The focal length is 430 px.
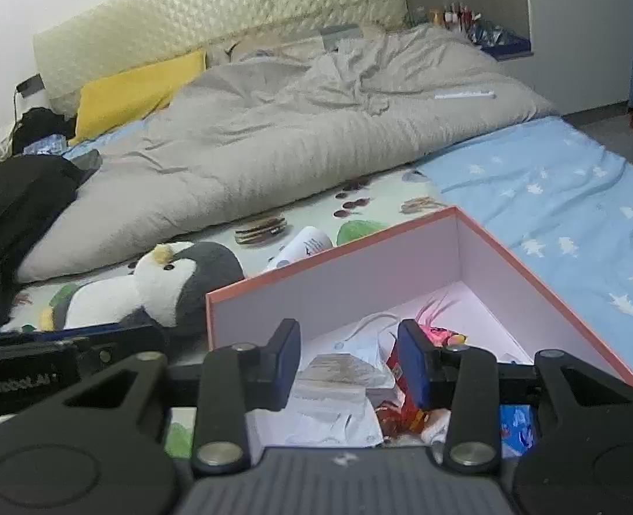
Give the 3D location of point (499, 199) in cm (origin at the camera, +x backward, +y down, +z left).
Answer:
(-65.6, -9.3, -29.7)

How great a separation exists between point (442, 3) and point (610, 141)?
3.518 feet

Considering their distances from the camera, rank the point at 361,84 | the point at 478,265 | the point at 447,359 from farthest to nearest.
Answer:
the point at 361,84 → the point at 478,265 → the point at 447,359

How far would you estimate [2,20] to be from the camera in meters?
1.50

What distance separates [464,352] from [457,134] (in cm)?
80.2

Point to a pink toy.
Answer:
[443,331]

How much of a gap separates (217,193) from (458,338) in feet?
1.60

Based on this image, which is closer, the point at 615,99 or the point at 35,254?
the point at 35,254

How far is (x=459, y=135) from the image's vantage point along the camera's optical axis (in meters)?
0.81

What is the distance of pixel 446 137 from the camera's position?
2.646 feet

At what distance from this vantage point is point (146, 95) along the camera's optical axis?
1.61 m

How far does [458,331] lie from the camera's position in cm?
48.0

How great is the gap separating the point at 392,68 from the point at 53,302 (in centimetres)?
104.0

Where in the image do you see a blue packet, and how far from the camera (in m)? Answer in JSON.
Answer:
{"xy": [515, 422], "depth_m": 0.282}

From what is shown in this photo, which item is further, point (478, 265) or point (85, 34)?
point (85, 34)

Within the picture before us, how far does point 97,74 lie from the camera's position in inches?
68.24

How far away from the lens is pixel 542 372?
8.1 centimetres

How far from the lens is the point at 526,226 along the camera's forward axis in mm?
589

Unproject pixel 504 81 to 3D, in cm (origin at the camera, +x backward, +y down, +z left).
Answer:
(-97.6, -45.1, -48.2)
